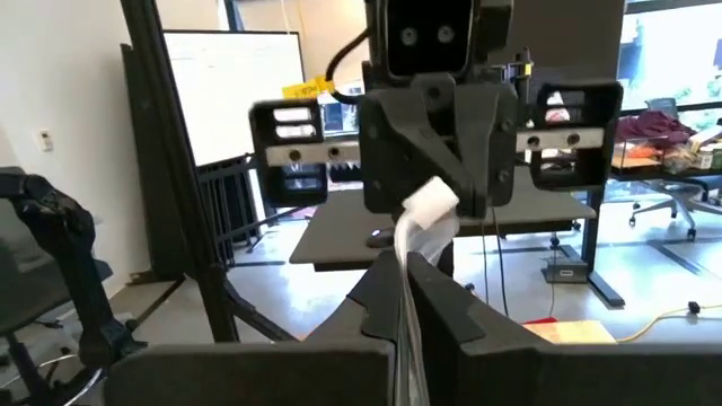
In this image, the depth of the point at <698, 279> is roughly 222.3 cm.
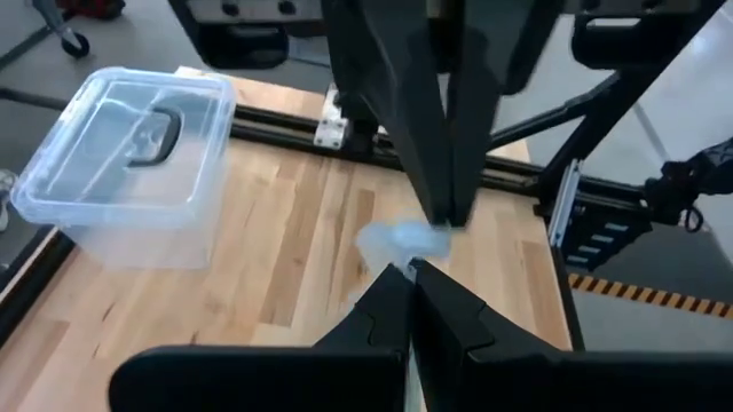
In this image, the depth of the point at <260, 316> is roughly 49.8 cm.
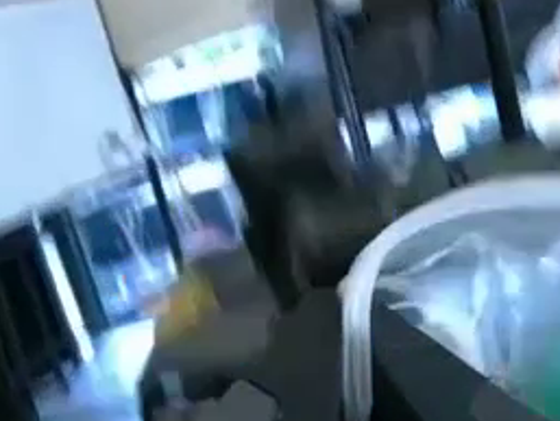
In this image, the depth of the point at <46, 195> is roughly 311.5 cm.
